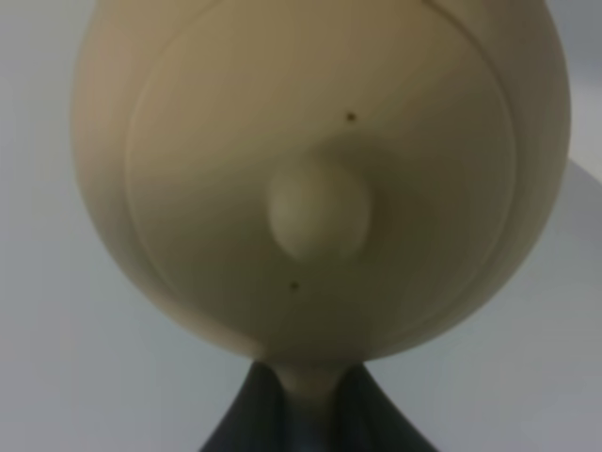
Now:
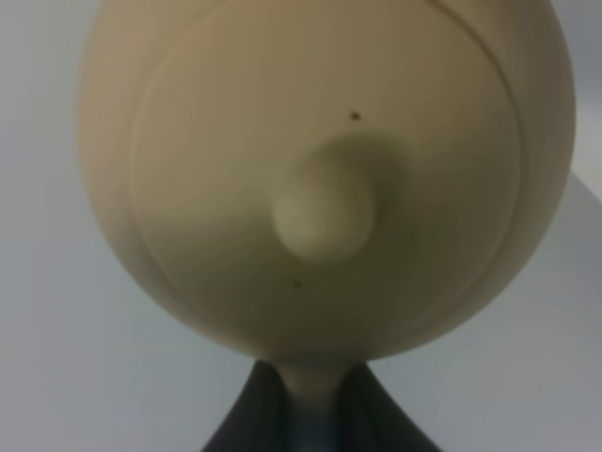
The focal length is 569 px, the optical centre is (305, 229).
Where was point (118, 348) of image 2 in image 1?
[139, 397]
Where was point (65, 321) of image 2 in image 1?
[86, 377]
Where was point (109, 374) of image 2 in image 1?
[135, 422]
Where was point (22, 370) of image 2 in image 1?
[52, 429]
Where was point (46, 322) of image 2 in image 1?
[69, 380]
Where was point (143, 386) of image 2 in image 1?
[169, 430]
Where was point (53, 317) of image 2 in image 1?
[74, 375]
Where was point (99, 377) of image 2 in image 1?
[125, 426]
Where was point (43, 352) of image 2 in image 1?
[70, 409]
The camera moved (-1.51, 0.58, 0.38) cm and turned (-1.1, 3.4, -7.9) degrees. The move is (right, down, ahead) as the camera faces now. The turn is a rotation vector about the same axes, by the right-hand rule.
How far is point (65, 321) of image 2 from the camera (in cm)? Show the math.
Same point in image 1: (86, 377)
Lens distortion: small
With the camera's turn undone = (86, 377) rotated by (1.1, -3.4, 7.9) degrees = (29, 335)
Disparity in x = 29 - 65 = -36 px
Pixels from centre = 29 - 305 = -276 px
Depth = (focal length · move right - pixels from centre · move ahead) / disparity = (569 · (-1.51) - (-276) · 0.38) / (-36) = (-859.19 - (-104.88)) / (-36) = -754.31 / (-36) = 21.0 cm
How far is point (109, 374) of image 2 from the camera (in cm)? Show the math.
Same point in image 1: (135, 422)
Lens distortion: small
With the camera's turn undone = (135, 422) rotated by (1.1, -3.4, 7.9) degrees = (74, 386)
Disparity in x = 74 - 109 = -35 px
Pixels from centre = 74 - 305 = -231 px
Depth = (focal length · move right - pixels from centre · move ahead) / disparity = (569 · (-1.51) - (-231) · 0.38) / (-35) = (-859.19 - (-87.78)) / (-35) = -771.41 / (-35) = 22.0 cm
